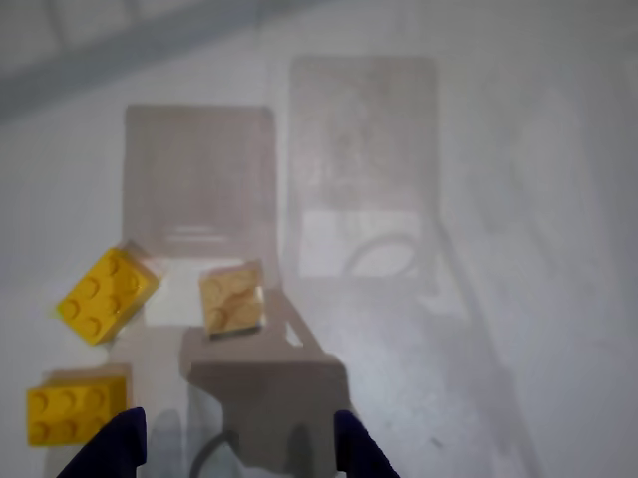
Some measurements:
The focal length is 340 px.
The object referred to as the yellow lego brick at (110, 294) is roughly 1.1 inches long.
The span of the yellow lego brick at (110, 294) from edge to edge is 0.7 inches.
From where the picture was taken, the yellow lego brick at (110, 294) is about 4.1 inches away.
